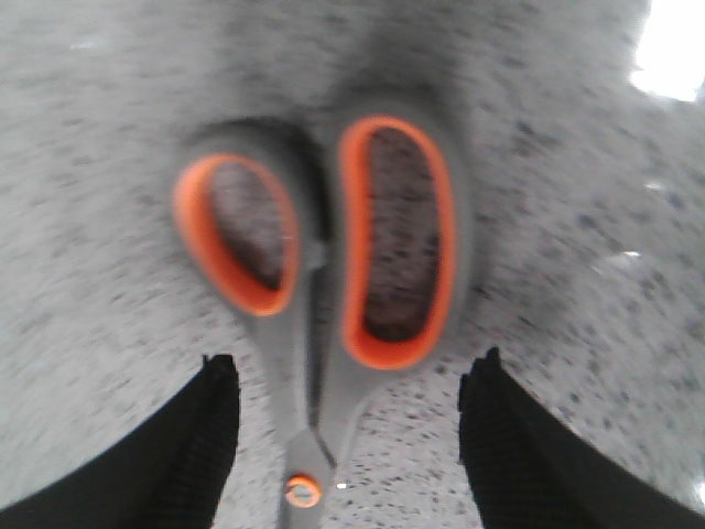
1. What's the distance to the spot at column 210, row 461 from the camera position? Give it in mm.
About 93 mm
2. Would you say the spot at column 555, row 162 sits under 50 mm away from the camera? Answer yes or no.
No
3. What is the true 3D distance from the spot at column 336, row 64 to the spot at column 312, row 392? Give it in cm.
About 9.4 cm
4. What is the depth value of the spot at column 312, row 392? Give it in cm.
About 16.3 cm
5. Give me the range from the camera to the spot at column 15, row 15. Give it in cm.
About 14.2 cm
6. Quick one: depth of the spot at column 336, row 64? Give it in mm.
About 125 mm
